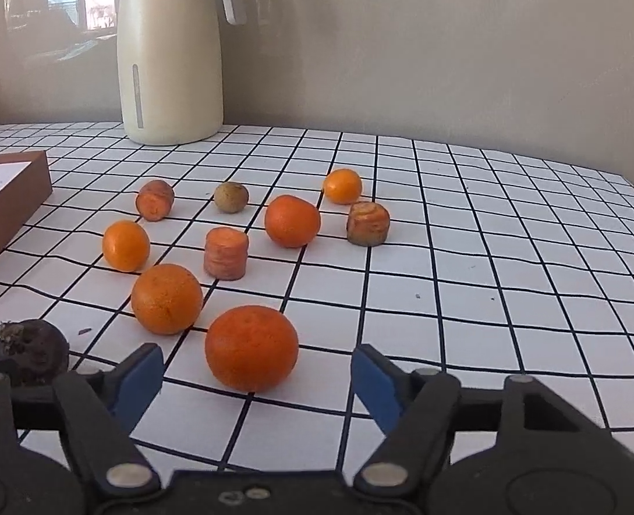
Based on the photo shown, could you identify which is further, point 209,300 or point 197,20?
point 197,20

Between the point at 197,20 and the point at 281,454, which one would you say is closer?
the point at 281,454

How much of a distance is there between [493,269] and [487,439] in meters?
0.163

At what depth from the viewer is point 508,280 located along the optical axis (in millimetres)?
291

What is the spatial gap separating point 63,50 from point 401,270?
0.652 metres

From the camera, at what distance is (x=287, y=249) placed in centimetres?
31.1

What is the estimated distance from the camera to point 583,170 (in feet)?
1.705

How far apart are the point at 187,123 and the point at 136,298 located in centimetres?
33.3

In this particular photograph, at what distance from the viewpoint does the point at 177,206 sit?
362 mm

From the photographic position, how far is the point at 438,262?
30.7 cm

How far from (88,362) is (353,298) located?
6.23 inches

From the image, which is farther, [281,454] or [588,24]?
[588,24]

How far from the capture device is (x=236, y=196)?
0.344 m

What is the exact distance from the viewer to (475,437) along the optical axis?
16.5 cm

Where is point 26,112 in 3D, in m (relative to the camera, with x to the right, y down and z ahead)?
(-0.528, -0.271, 0.642)

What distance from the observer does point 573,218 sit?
15.21 inches

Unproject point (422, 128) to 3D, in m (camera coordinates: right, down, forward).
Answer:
(0.148, -0.174, 0.570)
